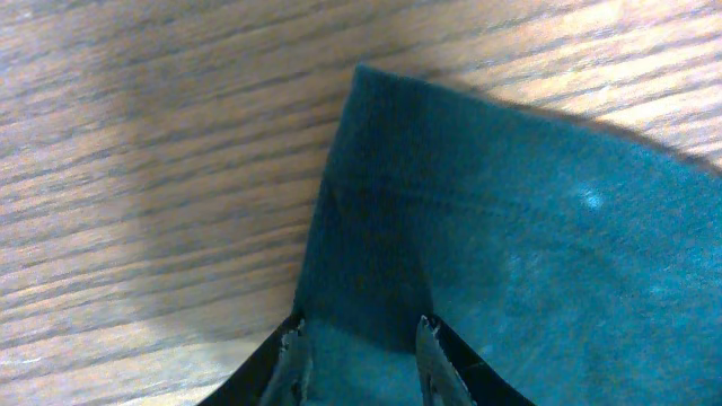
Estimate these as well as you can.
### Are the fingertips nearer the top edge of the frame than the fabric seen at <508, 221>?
no

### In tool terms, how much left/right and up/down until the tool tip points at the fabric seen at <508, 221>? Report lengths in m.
right 0.036; up 0.029

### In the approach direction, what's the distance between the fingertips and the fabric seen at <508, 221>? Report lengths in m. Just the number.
0.008

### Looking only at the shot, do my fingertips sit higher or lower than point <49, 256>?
lower

